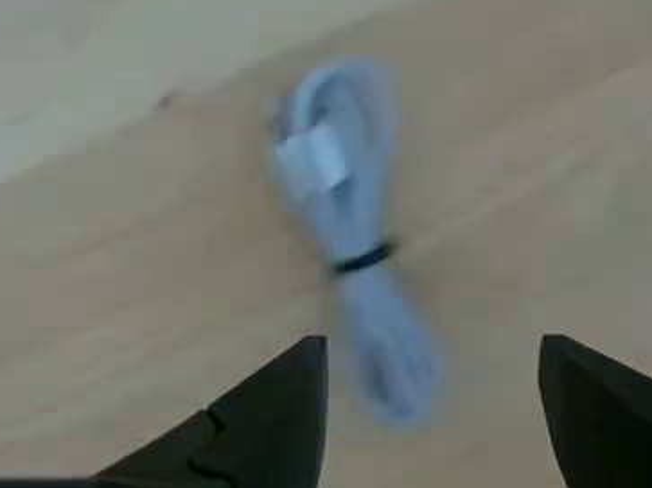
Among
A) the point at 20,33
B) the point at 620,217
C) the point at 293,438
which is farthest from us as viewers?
the point at 620,217

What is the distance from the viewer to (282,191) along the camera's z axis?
183 mm

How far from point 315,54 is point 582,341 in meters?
0.134

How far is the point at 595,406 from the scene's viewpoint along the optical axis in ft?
0.261

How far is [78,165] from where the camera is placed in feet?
0.579

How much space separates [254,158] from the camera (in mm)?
180

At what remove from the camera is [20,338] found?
0.597 feet

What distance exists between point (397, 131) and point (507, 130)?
0.120 feet

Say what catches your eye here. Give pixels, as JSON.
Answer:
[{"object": "small coiled white USB cable", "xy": [360, 275]}]

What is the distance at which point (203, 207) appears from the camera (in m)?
0.181

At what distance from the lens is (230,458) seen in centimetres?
6.3

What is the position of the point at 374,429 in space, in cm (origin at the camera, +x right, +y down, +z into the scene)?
(1.7, 6.3, 19.6)

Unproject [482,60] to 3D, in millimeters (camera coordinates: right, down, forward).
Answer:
(50, -59, 182)

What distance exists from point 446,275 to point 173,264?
0.285 feet

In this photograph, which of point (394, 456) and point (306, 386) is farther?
point (394, 456)

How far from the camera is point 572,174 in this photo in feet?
0.625

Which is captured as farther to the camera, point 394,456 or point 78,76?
point 394,456

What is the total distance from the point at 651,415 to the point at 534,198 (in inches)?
5.15
